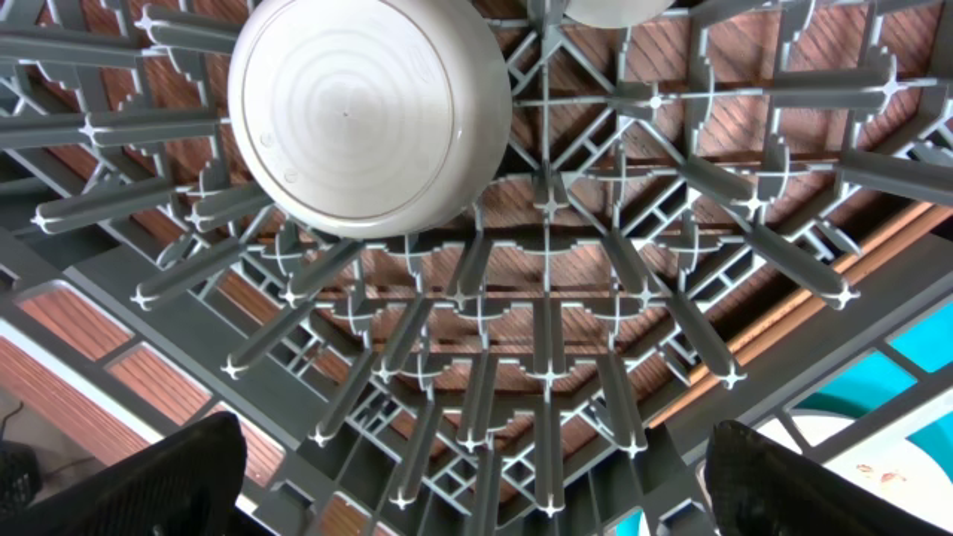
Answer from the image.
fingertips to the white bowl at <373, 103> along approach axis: 11.3 cm
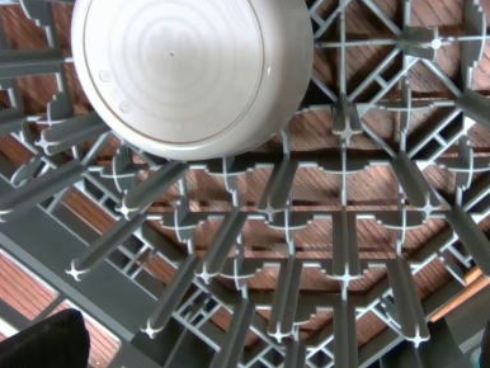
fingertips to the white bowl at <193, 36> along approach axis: 11.3 cm
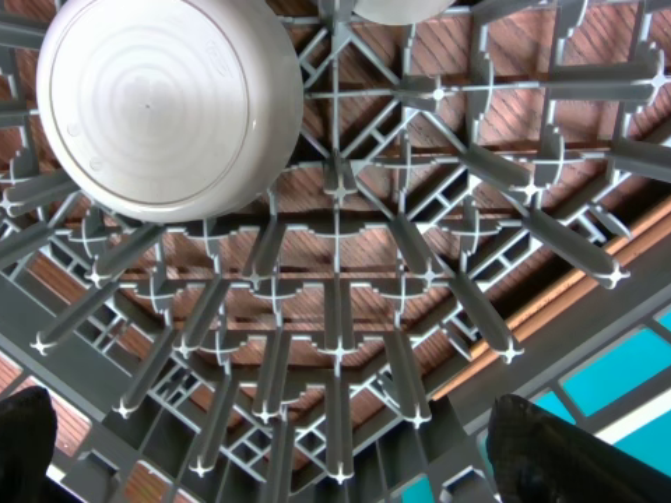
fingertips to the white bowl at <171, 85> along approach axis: 11.3 cm
